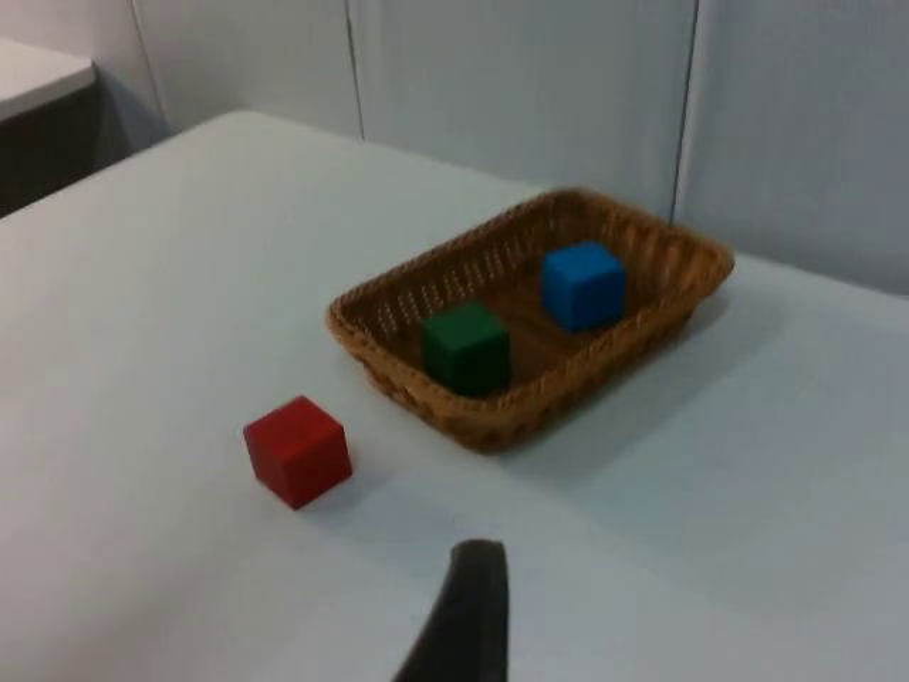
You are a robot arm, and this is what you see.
- the basket measured length: 29 cm
- the red cube camera depth: 56 cm
- the basket distance from lens: 69 cm
